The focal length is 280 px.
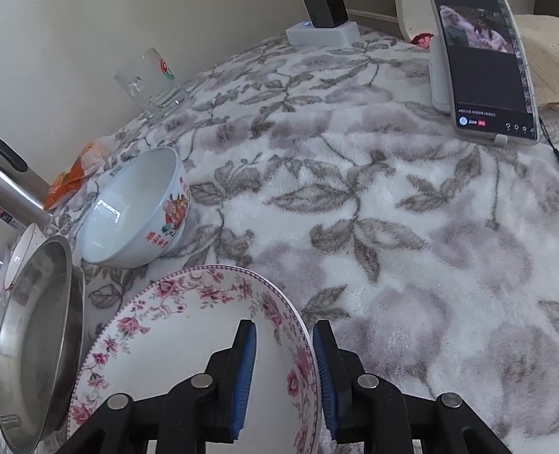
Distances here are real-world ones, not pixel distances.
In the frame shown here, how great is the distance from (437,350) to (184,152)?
0.303 metres

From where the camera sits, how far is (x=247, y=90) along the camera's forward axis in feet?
1.104

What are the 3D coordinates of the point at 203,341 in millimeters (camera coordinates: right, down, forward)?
(-47, 69, 157)

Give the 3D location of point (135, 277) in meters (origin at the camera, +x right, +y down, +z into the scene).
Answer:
(-0.129, 0.043, 0.224)

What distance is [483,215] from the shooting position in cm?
14.0

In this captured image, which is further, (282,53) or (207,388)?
(282,53)

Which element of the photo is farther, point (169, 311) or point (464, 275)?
point (169, 311)

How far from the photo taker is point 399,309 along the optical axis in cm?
13.3

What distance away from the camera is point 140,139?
1.310ft

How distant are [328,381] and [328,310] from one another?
0.072 m

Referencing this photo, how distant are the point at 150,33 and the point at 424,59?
0.492m

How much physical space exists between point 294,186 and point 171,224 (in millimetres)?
93

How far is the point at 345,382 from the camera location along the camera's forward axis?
73 millimetres

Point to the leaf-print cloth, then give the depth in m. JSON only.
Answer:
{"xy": [435, 275], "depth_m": 0.134}

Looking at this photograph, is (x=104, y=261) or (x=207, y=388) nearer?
(x=207, y=388)

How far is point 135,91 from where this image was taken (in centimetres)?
35.3

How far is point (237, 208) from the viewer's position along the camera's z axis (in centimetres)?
21.8

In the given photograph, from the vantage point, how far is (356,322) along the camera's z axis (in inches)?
5.44
